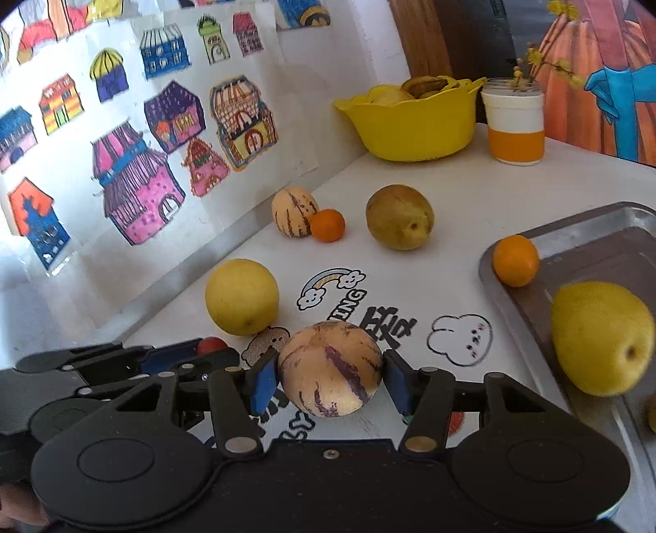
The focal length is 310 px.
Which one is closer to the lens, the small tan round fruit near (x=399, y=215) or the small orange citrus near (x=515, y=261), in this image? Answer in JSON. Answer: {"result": "small orange citrus"}
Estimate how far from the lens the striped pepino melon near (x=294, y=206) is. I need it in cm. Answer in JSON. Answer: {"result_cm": 30}
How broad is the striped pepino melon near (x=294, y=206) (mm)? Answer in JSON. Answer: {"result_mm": 44}
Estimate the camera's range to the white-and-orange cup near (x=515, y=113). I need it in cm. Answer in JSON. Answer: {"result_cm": 27}
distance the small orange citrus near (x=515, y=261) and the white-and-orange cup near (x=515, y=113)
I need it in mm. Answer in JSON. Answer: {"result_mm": 231}
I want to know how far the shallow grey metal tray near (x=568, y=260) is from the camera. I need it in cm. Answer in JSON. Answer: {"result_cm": 18}
